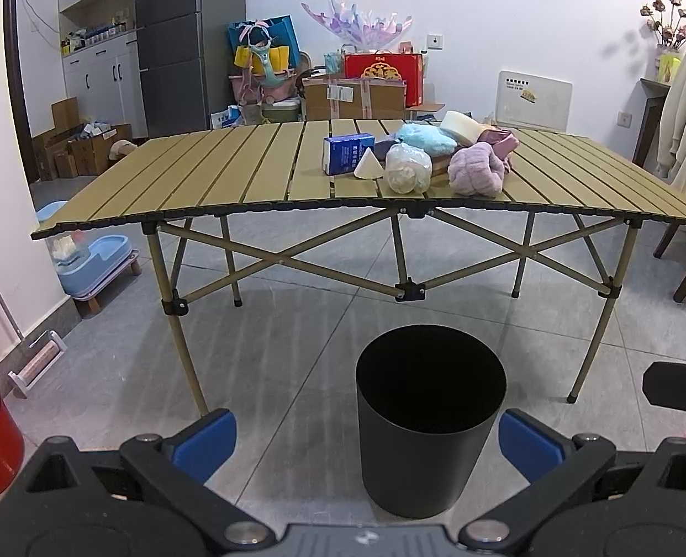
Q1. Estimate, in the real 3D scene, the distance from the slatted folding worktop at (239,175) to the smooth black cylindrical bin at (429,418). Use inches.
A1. 22.0 inches.

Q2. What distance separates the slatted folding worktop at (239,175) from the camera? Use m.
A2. 0.628 metres.

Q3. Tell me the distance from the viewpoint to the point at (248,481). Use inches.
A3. 27.7 inches.

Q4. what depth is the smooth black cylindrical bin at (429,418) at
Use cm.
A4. 75.4 centimetres.

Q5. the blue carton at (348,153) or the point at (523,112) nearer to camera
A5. The blue carton at (348,153).

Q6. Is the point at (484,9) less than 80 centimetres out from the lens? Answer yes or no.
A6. No.

